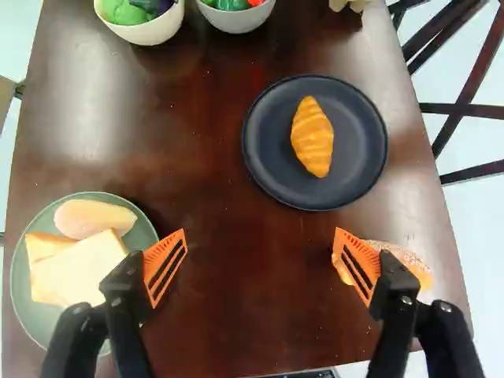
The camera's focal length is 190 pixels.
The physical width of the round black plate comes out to 25.7 cm.
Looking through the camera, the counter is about 29.8 cm away.
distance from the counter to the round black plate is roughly 33.4 cm
